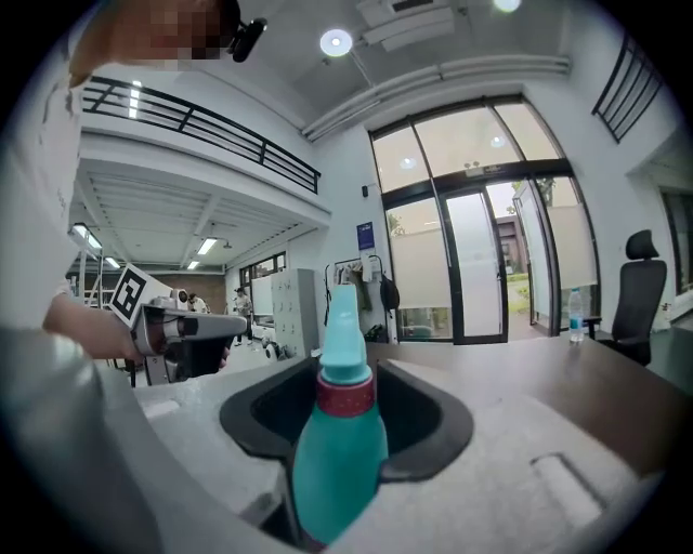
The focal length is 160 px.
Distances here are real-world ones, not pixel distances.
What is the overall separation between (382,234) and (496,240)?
1.71 meters

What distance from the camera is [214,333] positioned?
0.15 m

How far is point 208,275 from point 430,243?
6720mm

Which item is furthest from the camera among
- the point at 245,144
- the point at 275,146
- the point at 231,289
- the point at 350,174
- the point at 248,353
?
the point at 231,289

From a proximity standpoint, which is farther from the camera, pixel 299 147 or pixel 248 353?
pixel 248 353

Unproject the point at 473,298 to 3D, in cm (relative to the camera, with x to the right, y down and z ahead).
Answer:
(180.4, 26.7, 205.5)

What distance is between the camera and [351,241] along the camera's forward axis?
2.74 m

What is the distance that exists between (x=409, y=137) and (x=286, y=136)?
237.1 centimetres

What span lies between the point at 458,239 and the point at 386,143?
7.744ft

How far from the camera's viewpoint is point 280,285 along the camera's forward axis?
3065 mm

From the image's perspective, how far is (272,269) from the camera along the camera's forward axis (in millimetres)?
4347

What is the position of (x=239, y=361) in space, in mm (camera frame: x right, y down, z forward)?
(-2315, 1736, 2879)

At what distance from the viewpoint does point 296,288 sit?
9.382 ft

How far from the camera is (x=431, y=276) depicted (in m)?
2.38

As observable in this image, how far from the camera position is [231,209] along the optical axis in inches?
88.08

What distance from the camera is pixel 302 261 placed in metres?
3.38

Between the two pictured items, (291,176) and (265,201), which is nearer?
(265,201)

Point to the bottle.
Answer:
(338, 439)
